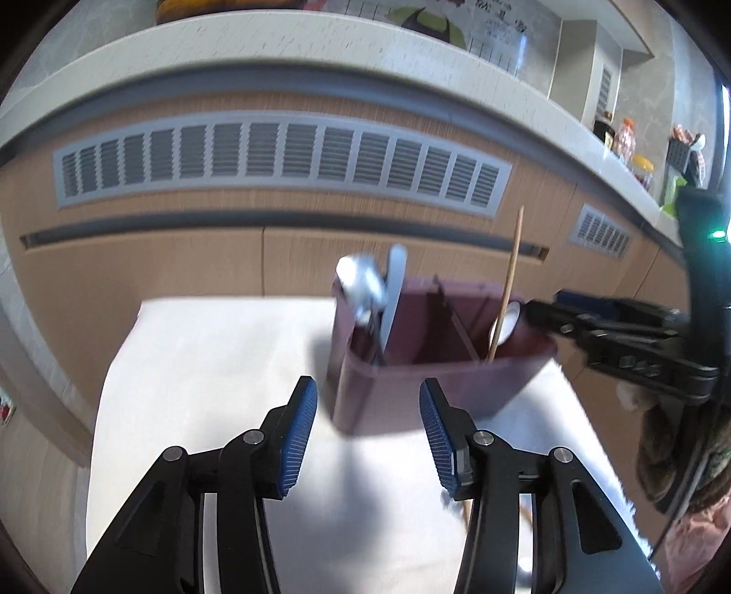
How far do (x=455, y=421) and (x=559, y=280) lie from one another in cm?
51.4

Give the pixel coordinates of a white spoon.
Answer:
(505, 322)

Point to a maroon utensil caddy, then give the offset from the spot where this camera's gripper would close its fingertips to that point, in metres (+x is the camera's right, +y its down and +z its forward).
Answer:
(474, 388), offset (0.080, 0.024, 0.061)

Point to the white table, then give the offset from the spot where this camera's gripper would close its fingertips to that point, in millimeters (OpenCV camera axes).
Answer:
[205, 366], offset (-158, 21, 110)

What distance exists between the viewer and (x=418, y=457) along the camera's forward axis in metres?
0.22

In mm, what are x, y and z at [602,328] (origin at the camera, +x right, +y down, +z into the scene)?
(130, 10, 114)

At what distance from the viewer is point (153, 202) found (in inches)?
8.89

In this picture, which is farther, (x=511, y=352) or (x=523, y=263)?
(x=523, y=263)

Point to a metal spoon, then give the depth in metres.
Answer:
(361, 283), 0.201 metres

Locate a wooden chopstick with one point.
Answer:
(507,283)

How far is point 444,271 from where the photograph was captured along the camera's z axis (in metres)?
0.38

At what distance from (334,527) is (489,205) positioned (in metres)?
0.39

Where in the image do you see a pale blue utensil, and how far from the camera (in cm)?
(394, 292), 21.0 cm

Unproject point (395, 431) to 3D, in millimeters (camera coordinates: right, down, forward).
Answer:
(25, 104, 223)

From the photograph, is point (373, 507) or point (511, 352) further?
point (511, 352)

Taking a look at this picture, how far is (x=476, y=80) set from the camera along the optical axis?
0.20m

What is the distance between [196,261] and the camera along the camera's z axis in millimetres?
288

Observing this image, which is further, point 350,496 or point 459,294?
point 459,294

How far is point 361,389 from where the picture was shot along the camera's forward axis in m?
0.17

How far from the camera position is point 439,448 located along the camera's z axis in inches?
3.19

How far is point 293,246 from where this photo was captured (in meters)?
0.31

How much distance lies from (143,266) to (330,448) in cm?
30.6

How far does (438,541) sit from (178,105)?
0.45 m
